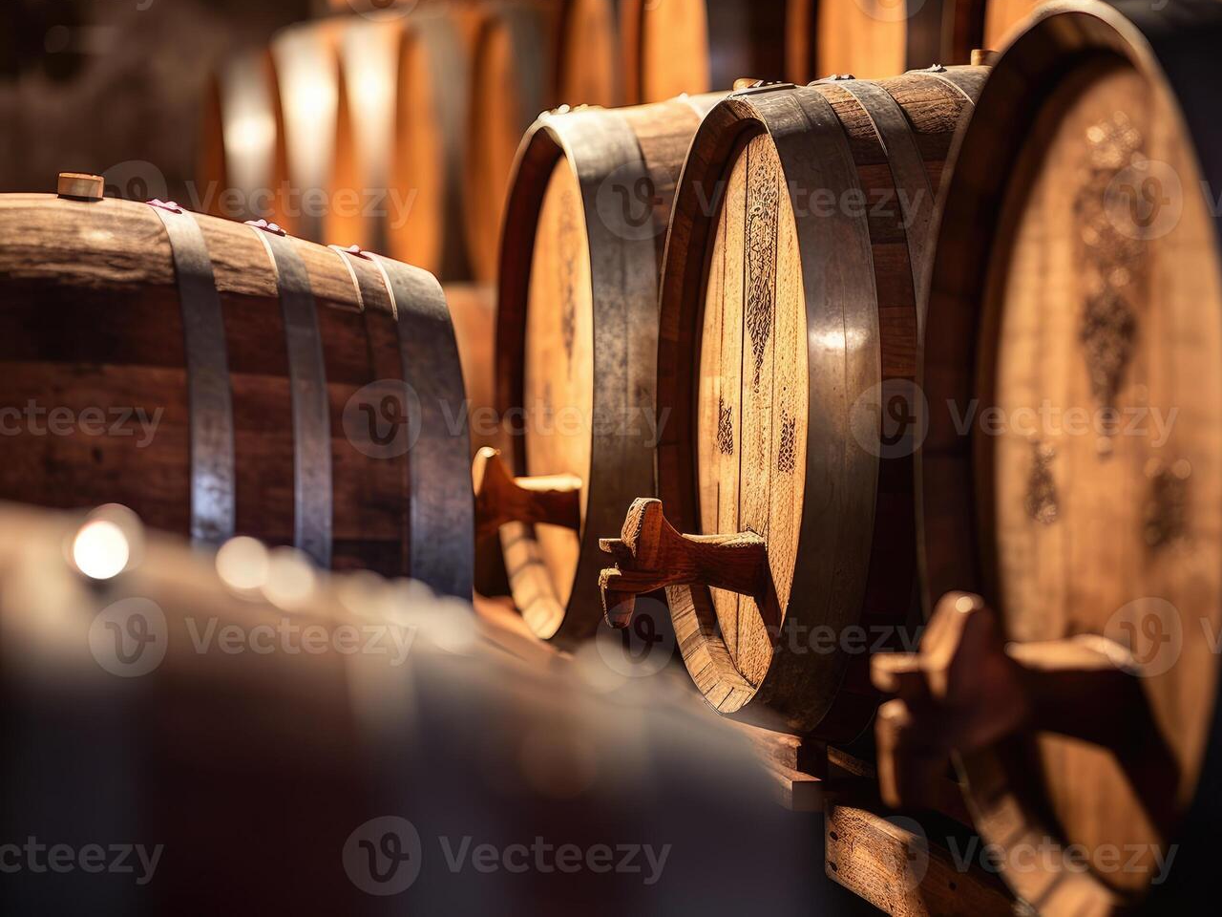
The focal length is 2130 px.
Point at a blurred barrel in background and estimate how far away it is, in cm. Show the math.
Location: (579, 348)
Edge pixels: (542, 633), (609, 112)
Size in pixels = √((609 − 542)² + (633 − 112)²) = 525 px
Real size ≈ 61.0 cm
Depth = focal length × real size ÷ size in pixels = 2130 × 61.0 ÷ 525 = 247.5 cm
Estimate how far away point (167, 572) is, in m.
1.238
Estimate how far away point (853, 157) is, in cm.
193.1
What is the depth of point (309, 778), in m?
1.218
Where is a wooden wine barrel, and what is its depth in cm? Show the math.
Location: (791, 393)
Edge pixels: (752, 718), (831, 83)
Size in pixels = √((831 − 752)² + (718 − 83)²) = 640 px
Real size ≈ 58.6 cm
Depth = focal length × real size ÷ size in pixels = 2130 × 58.6 ÷ 640 = 195.0 cm
